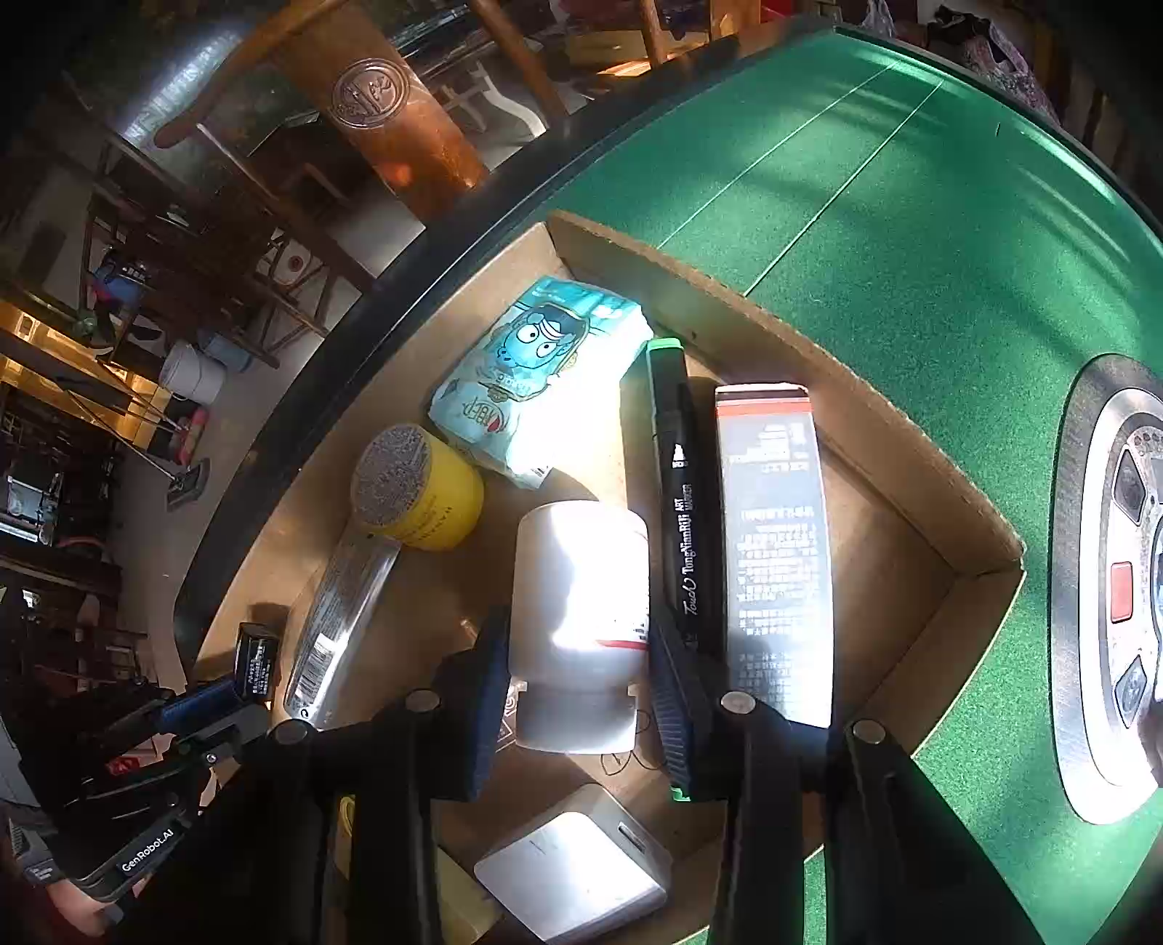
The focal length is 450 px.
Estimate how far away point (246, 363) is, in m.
1.760
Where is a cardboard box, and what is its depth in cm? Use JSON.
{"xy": [927, 563], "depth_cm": 10.9}
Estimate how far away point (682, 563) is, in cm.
12.0
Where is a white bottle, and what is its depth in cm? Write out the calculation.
Location: (583, 556)
Edges: (511, 623), (647, 630)
Apparent size = √((647 - 511)² + (630 - 623)²) = 136 px
Actual size ≈ 3.2 cm
Depth = focal length · actual size / apparent size = 450 · 3.2 / 136 = 10.6 cm
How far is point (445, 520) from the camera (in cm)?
14.7
